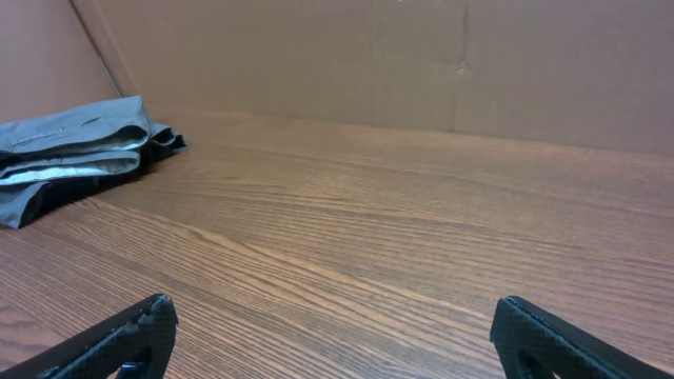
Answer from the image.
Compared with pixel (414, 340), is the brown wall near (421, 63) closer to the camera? No
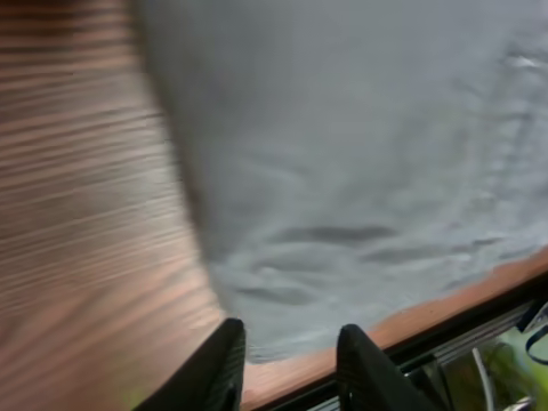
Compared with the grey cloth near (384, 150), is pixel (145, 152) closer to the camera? Yes
